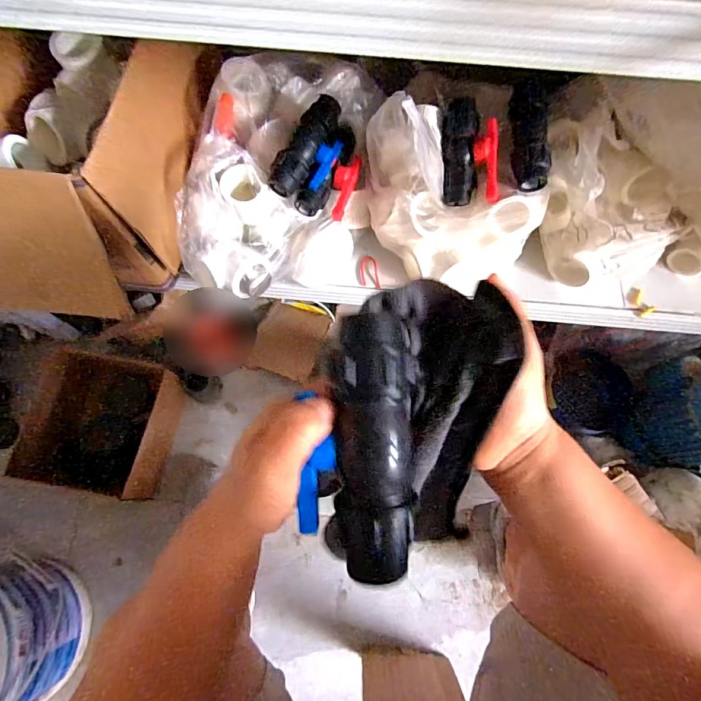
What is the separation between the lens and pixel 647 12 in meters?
0.256

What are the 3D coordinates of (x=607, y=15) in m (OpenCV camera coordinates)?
(0.172, -0.224, 0.263)

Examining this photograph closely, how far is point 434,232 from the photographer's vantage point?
1.888ft

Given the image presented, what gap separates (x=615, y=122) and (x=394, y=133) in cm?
30.2

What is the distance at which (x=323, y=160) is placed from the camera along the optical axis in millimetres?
556

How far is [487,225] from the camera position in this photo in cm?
57.3

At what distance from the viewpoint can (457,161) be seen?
551 mm

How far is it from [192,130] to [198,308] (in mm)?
347

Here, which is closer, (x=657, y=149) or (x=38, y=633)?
(x=657, y=149)

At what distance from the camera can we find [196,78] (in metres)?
0.592

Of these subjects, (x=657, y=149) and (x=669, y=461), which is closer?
(x=657, y=149)

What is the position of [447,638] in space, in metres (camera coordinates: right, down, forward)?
(0.172, 0.505, 0.699)

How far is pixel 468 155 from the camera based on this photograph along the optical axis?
1.772 feet

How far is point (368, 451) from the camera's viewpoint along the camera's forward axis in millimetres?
223

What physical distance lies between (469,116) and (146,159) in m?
0.420

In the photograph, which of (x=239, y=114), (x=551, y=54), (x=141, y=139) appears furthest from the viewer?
(x=239, y=114)

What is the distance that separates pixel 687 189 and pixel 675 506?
1.662 ft

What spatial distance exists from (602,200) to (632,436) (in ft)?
1.478

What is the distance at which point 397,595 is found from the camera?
0.705m

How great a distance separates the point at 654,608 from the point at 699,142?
50.3 centimetres

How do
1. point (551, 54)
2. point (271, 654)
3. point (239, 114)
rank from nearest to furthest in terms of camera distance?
point (551, 54) < point (239, 114) < point (271, 654)

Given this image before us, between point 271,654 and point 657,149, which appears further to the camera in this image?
point 271,654

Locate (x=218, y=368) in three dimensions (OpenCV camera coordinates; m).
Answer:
(-0.287, 0.039, 0.876)
